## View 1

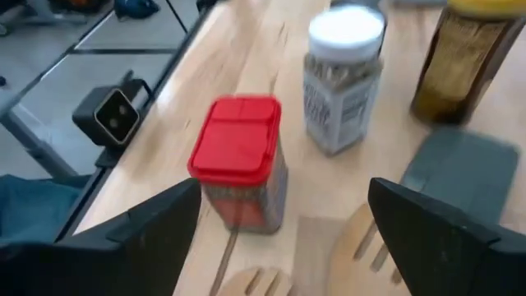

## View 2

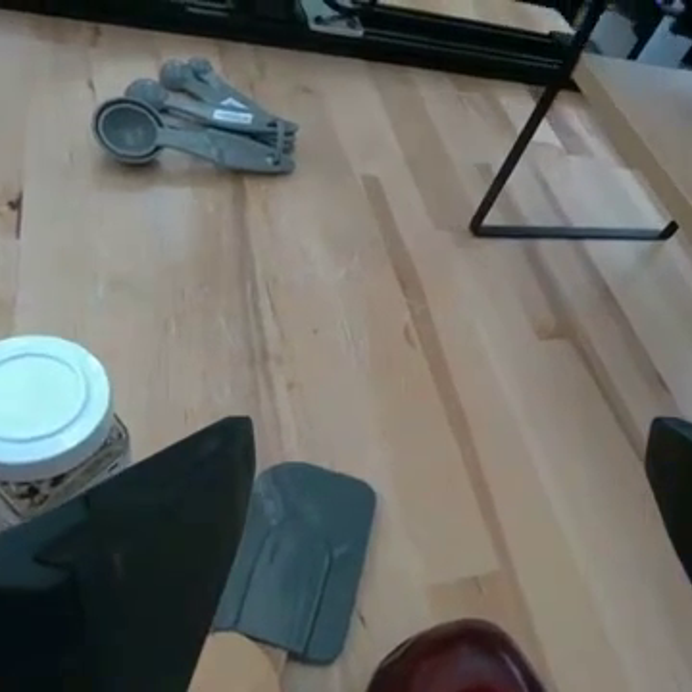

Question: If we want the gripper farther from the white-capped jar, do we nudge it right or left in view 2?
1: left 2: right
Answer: 2

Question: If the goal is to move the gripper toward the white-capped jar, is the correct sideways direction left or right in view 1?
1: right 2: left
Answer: 1

